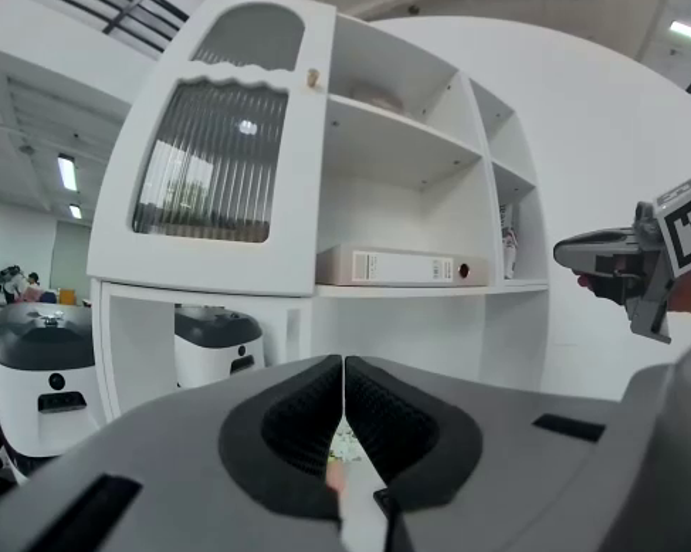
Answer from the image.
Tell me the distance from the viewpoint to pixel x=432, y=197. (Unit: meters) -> 0.577 m
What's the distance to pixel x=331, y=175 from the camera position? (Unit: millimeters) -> 518 mm
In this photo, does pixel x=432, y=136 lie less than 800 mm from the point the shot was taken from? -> Yes
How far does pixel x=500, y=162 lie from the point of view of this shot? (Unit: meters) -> 0.432 m
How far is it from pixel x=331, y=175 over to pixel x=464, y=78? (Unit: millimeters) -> 500 mm
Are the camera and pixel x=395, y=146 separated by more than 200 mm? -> Yes
